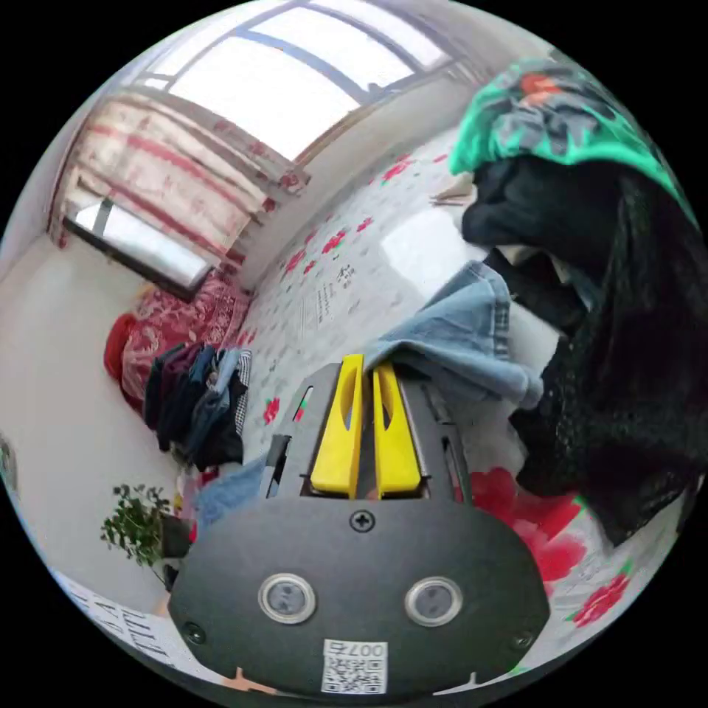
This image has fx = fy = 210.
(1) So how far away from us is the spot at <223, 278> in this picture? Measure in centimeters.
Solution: 138.0cm
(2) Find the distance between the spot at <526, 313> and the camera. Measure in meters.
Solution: 0.211m
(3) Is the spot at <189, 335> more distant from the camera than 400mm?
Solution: yes
